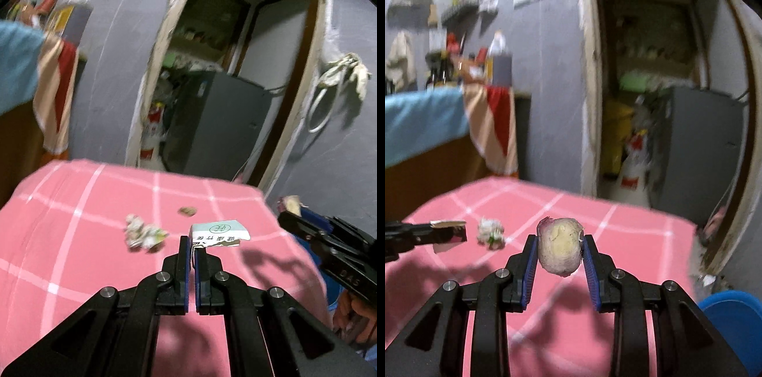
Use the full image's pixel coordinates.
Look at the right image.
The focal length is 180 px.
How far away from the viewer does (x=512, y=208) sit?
1.006 ft

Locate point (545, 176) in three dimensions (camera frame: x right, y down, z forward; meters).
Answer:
(-0.118, -0.049, 0.738)

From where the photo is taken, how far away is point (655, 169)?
119.8 centimetres

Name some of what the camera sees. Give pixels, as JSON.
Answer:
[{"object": "blue bucket", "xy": [739, 322]}, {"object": "blue cloth-covered counter", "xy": [399, 122]}]

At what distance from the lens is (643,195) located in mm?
1403

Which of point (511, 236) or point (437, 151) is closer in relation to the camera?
point (511, 236)

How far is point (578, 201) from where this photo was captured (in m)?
0.342

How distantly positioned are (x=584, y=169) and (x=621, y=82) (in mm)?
1253

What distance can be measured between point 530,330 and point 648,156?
1.524 metres

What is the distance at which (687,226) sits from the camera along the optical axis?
0.873ft

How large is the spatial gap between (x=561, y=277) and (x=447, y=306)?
155 millimetres

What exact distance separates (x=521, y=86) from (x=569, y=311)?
0.726m

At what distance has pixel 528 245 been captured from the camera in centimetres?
10.1

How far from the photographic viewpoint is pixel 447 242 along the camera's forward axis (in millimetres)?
134

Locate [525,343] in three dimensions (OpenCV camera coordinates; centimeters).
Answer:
(-3.8, 13.4, 10.6)

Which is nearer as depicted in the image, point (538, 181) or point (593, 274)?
point (593, 274)

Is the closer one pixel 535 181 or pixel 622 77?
pixel 535 181

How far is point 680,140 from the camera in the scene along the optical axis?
0.793 metres
